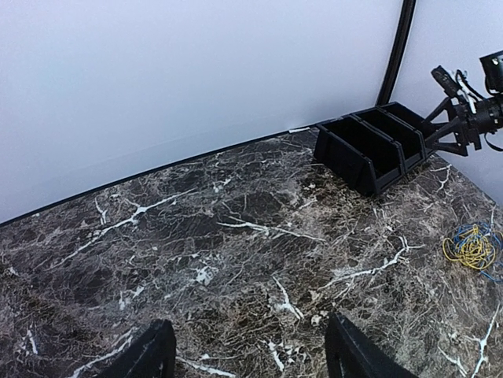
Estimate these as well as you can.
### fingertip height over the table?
The drop is 223 millimetres.

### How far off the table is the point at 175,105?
It's 109 millimetres up.

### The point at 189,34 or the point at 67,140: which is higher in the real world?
The point at 189,34 is higher.

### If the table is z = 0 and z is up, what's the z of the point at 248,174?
It's 0 millimetres up.

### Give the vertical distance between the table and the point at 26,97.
Its height is 202 millimetres.

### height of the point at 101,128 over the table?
Its height is 103 millimetres.

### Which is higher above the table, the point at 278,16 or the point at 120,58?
It's the point at 278,16.

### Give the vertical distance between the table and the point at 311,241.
It's 0 millimetres up.

